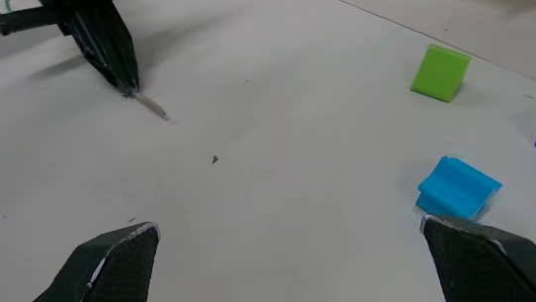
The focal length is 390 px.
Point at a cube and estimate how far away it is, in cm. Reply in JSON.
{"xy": [444, 66], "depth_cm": 26.4}
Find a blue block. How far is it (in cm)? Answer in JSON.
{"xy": [457, 191], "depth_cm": 19.6}
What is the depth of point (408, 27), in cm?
35.2
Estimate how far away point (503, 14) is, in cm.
36.5
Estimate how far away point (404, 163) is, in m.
0.235
